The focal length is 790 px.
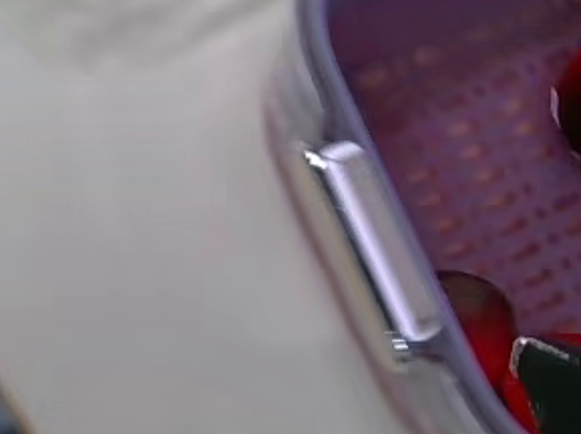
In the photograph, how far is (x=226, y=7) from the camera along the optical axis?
0.242 metres

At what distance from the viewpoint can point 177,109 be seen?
23.3cm

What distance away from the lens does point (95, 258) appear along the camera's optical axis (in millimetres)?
221

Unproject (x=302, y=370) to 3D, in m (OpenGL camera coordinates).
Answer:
(0.003, -0.044, -0.223)

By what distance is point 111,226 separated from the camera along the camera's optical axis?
223 mm

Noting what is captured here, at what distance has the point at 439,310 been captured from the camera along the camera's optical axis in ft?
0.510

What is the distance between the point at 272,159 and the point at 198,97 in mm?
29

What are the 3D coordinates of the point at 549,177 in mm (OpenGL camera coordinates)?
(72, 10, -234)

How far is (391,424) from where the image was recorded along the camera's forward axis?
22.5 centimetres

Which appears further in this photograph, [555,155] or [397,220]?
[555,155]

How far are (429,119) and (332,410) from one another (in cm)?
8.6

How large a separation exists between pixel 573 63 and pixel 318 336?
0.104 meters

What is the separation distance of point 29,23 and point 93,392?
11.0cm

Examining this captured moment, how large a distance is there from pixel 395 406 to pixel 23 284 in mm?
111

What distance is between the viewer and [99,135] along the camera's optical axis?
228mm

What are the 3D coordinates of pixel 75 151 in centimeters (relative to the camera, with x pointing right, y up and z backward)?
(-6.2, 1.9, -22.6)

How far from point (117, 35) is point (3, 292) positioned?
0.083 meters

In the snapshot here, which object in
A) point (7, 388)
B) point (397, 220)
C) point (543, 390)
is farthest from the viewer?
point (7, 388)

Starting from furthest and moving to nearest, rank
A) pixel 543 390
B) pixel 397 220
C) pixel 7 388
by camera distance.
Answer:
pixel 7 388 → pixel 397 220 → pixel 543 390

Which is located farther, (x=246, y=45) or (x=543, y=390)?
(x=246, y=45)

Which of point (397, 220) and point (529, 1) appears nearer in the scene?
point (397, 220)

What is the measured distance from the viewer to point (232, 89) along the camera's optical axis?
0.778 ft

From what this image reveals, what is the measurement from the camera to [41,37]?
0.757ft
